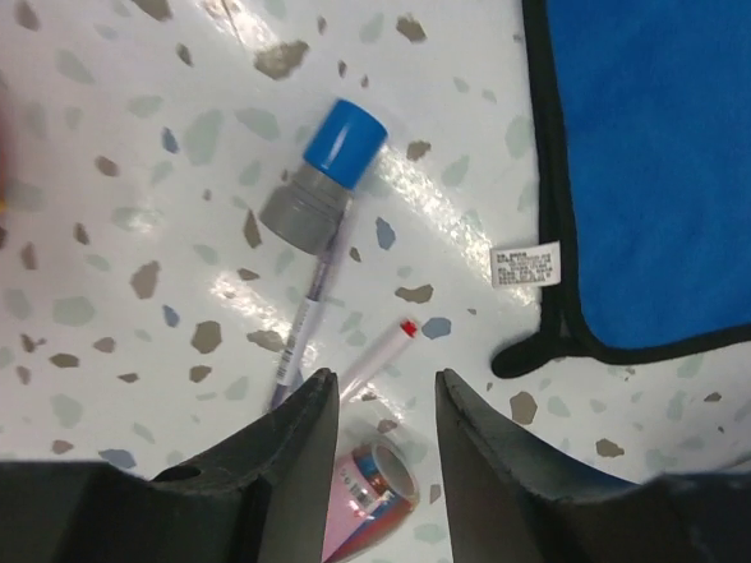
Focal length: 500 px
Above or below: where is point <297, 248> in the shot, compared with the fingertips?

above

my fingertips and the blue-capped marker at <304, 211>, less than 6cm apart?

no

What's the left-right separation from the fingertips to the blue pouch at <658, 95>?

right by 12.7cm

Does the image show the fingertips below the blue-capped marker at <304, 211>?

yes

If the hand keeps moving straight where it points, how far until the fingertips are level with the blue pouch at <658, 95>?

14.7cm

